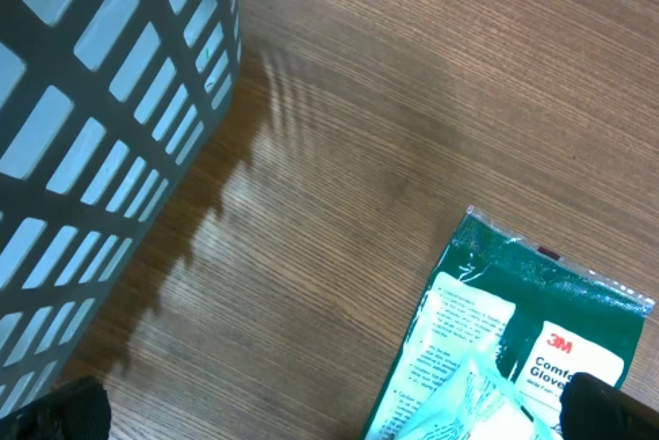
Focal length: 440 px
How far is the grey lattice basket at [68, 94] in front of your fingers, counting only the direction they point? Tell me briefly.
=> Roughly 55 millimetres ahead of the tips.
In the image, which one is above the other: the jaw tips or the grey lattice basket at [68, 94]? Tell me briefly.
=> In the image, the grey lattice basket at [68, 94] is above the jaw tips.
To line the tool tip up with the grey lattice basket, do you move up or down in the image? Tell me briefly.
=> Up.
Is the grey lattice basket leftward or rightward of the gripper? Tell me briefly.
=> Easy: left.
